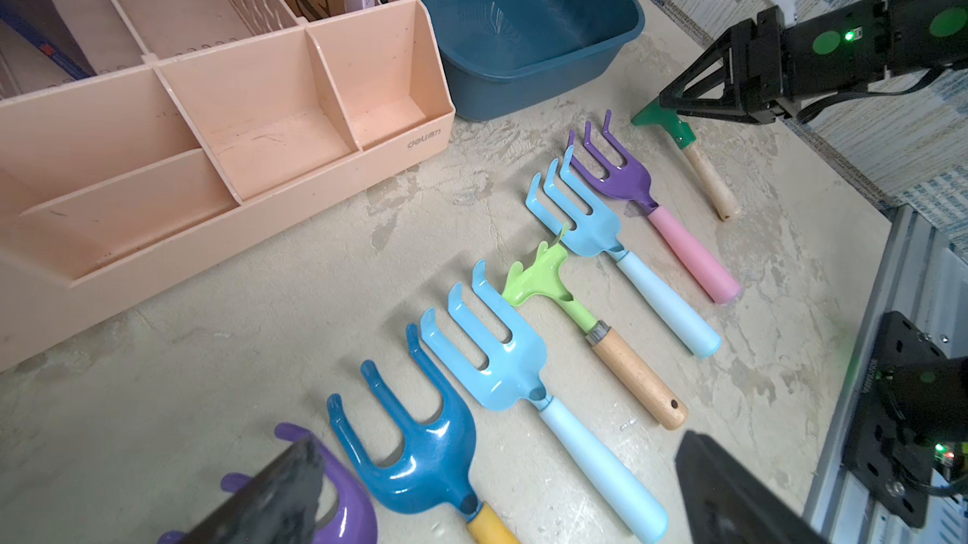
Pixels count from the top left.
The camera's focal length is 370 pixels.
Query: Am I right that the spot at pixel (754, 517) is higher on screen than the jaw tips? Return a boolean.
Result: false
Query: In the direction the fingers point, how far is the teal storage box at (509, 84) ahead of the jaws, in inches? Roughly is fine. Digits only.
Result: 10
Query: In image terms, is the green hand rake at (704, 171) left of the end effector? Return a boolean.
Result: false
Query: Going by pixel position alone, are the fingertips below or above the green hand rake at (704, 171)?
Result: below
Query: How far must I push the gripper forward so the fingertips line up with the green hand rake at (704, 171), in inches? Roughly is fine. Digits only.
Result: 13
